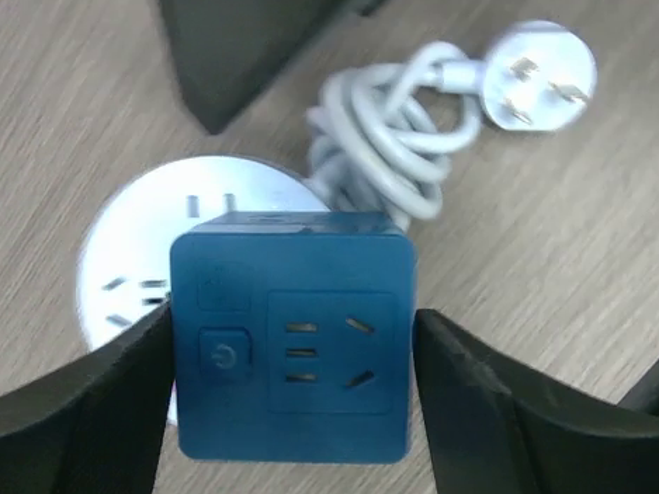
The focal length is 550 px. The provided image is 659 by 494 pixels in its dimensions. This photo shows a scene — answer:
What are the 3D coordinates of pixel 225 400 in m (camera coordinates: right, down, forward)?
(-0.025, 0.037, 0.133)

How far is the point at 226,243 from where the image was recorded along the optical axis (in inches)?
5.07

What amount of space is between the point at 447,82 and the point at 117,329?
15.1 centimetres

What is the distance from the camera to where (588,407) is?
0.083m

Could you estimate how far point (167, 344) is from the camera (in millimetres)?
134

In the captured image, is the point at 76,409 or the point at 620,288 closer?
the point at 76,409

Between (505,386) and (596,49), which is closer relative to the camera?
(505,386)

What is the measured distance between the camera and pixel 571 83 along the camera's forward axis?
0.188m

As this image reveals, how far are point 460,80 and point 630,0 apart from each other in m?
0.071

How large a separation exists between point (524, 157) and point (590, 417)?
5.87 inches

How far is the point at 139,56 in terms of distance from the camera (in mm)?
233

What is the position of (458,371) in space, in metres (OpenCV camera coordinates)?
(0.025, 0.024, 0.108)

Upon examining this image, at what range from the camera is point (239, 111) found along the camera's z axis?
12.2 cm

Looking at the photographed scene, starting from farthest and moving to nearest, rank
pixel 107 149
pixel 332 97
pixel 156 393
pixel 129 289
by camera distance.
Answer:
pixel 107 149 > pixel 129 289 > pixel 332 97 > pixel 156 393

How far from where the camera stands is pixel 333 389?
13.1cm

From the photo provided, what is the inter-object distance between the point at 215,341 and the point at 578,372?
5.76 inches

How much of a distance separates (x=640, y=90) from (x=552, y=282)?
7.7 cm

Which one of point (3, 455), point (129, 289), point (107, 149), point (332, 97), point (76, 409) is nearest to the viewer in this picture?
point (3, 455)

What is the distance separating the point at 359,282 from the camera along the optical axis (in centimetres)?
12.8

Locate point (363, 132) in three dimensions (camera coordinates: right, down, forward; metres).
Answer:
(0.011, -0.037, 0.180)

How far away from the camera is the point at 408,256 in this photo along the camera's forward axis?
127mm

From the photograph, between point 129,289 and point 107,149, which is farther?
point 107,149

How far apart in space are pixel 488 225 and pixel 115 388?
15.5 cm
